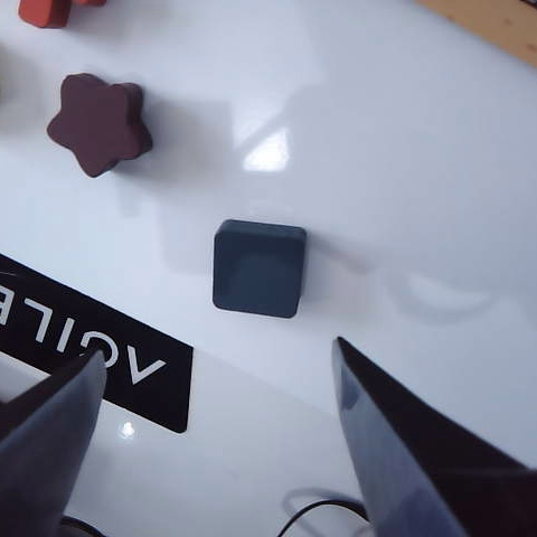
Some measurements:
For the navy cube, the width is 3.0cm.
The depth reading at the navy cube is 17.2cm.
